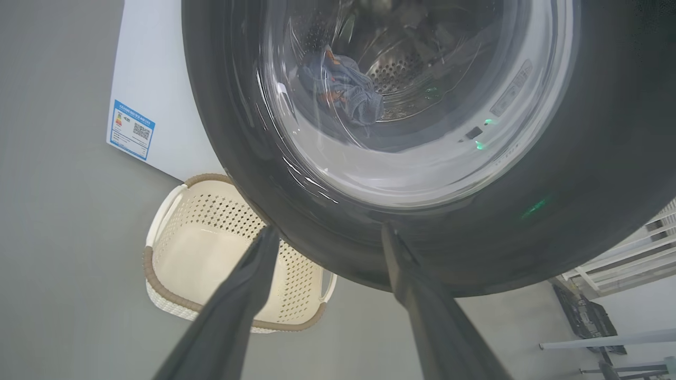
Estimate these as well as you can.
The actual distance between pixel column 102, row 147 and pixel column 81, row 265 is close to 8.3 inches.
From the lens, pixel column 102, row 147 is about 17.3 inches away.
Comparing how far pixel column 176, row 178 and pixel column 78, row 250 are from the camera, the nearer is pixel column 78, row 250.
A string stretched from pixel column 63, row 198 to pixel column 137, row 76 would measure 8.7 inches.
